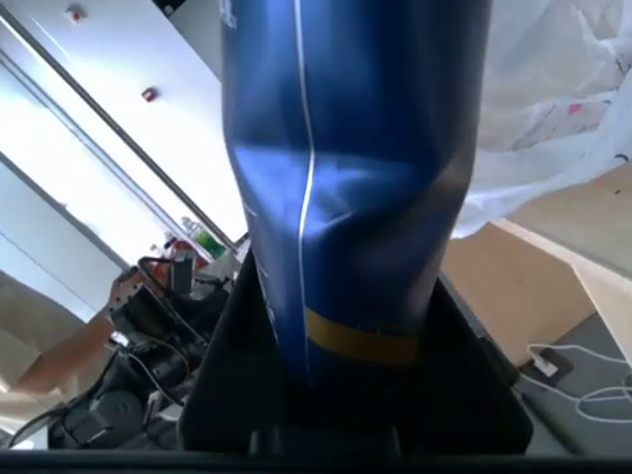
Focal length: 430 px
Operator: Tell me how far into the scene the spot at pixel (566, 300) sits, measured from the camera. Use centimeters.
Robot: Depth: 127.4 centimeters.
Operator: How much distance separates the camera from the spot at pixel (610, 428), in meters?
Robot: I'd say 1.110 meters.
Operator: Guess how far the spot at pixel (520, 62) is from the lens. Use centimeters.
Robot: Looks like 48.8 centimeters.
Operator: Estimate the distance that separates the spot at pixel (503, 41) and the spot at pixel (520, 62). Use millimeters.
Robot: It comes to 31 millimeters.
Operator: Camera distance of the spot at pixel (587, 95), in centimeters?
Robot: Roughly 40.1 centimeters.
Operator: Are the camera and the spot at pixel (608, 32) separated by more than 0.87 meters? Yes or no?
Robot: no
